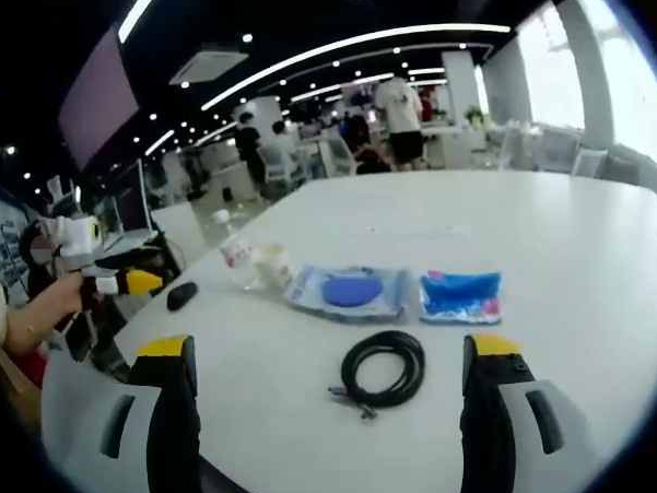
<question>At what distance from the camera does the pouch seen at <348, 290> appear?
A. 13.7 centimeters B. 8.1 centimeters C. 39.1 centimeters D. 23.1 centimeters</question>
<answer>C.</answer>
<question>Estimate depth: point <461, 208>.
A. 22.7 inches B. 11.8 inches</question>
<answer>A.</answer>
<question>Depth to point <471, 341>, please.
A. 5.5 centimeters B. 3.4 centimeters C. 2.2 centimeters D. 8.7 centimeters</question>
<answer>D.</answer>
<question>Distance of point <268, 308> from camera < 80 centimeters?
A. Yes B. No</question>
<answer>A.</answer>
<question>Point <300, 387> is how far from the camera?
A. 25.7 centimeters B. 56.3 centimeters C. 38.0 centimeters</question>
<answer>A.</answer>
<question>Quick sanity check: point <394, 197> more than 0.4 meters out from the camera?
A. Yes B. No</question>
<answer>A.</answer>
